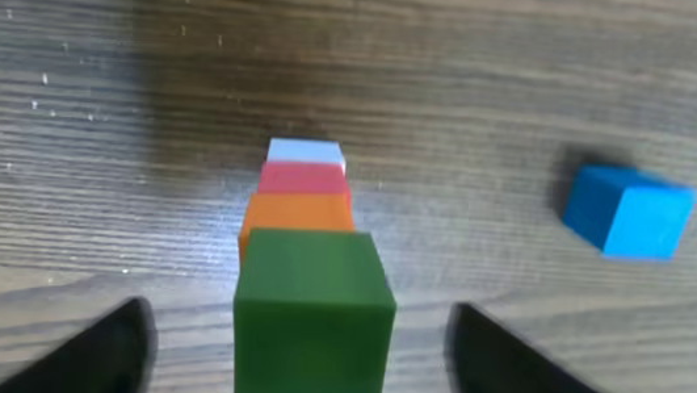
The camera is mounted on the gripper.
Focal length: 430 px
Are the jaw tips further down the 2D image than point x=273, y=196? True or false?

true

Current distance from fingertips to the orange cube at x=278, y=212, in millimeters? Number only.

26

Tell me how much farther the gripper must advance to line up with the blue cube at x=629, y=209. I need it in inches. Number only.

2.2

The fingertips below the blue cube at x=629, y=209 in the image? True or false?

true

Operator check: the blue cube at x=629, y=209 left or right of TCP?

right

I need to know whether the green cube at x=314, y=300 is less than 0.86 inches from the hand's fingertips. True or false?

false

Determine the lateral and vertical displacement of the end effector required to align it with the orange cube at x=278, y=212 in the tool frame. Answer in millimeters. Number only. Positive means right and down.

[-5, -22]

